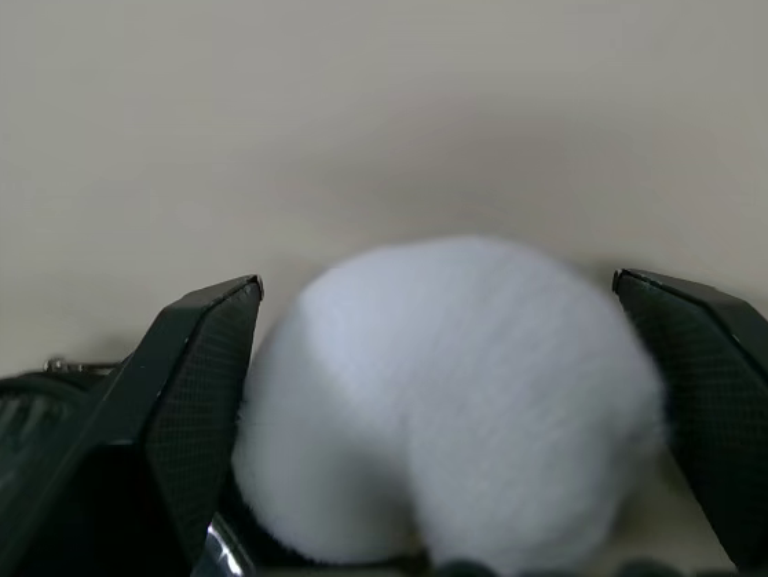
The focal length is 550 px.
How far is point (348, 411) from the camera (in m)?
0.076
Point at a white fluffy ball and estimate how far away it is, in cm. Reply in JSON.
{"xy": [449, 398], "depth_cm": 6.9}
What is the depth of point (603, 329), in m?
0.076
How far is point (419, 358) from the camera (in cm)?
7.2
